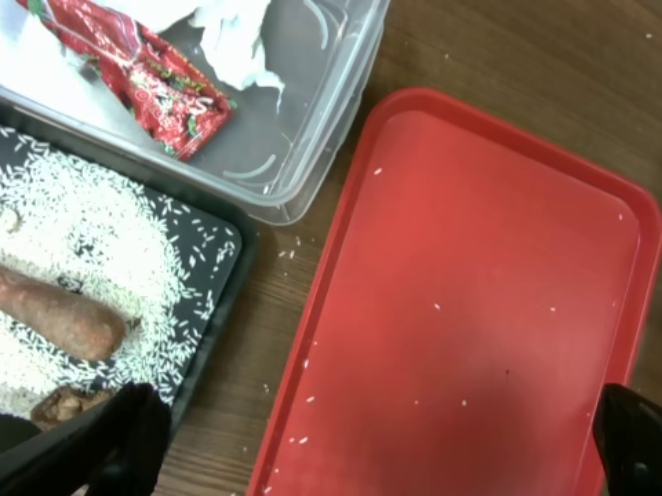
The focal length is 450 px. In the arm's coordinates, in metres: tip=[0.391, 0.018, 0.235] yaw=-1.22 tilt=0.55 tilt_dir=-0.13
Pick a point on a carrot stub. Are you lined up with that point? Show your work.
Carrot stub: at (36, 298)
Where the gripper would land: (289, 302)
Error right in the picture ~ -0.150 m
Error up in the picture ~ 0.007 m
Picture right, in the arm's axes = (cos(yaw), sin(yaw)) = (cos(-1.22), sin(-1.22)) = (0.344, -0.939)
Picture up, in the arm's axes = (-sin(yaw), cos(yaw)) = (0.939, 0.344)
Move = error right * picture right + error up * picture up = -0.150 * (0.344, -0.939) + 0.007 * (0.939, 0.344) = (-0.045, 0.143) m
New position = tip + move = (0.391, 0.018) + (-0.045, 0.143) = (0.346, 0.161) m
Distance to move = sqrt((-0.045)**2 + 0.143**2) = 0.150 m
Lined up (within 0.02 m)? 0.150 >= 0.02, so no
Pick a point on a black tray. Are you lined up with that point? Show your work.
Black tray: at (202, 303)
Where the gripper would land: (289, 302)
Error right in the picture ~ -0.060 m
Error up in the picture ~ 0.001 m
Picture right, in the arm's axes = (cos(yaw), sin(yaw)) = (cos(-1.22), sin(-1.22)) = (0.344, -0.939)
Picture up, in the arm's axes = (-sin(yaw), cos(yaw)) = (0.939, 0.344)
Move = error right * picture right + error up * picture up = -0.060 * (0.344, -0.939) + 0.001 * (0.939, 0.344) = (-0.020, 0.057) m
New position = tip + move = (0.391, 0.018) + (-0.020, 0.057) = (0.371, 0.075) m
Distance to move = sqrt((-0.020)**2 + 0.057**2) = 0.060 m
Lined up (within 0.02 m)? 0.060 >= 0.02, so no
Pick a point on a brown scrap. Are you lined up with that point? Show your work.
Brown scrap: at (71, 404)
Where the gripper would land: (289, 302)
Error right in the picture ~ -0.137 m
Error up in the picture ~ -0.062 m
Picture right, in the arm's axes = (cos(yaw), sin(yaw)) = (cos(-1.22), sin(-1.22)) = (0.344, -0.939)
Picture up, in the arm's axes = (-sin(yaw), cos(yaw)) = (0.939, 0.344)
Move = error right * picture right + error up * picture up = -0.137 * (0.344, -0.939) + (-0.062) * (0.939, 0.344) = (-0.105, 0.107) m
New position = tip + move = (0.391, 0.018) + (-0.105, 0.107) = (0.286, 0.125) m
Distance to move = sqrt((-0.105)**2 + 0.107**2) = 0.150 m
Lined up (within 0.02 m)? 0.150 >= 0.02, so no
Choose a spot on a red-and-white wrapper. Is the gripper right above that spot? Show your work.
Red-and-white wrapper: at (146, 69)
Where the gripper would land: (289, 302)
Error right in the picture ~ -0.096 m
Error up in the picture ~ 0.152 m
Picture right, in the arm's axes = (cos(yaw), sin(yaw)) = (cos(-1.22), sin(-1.22)) = (0.344, -0.939)
Picture up, in the arm's axes = (-sin(yaw), cos(yaw)) = (0.939, 0.344)
Move = error right * picture right + error up * picture up = -0.096 * (0.344, -0.939) + 0.152 * (0.939, 0.344) = (0.110, 0.142) m
New position = tip + move = (0.391, 0.018) + (0.110, 0.142) = (0.501, 0.160) m
Distance to move = sqrt(0.110**2 + 0.142**2) = 0.180 m
Lined up (within 0.02 m)? 0.180 >= 0.02, so no
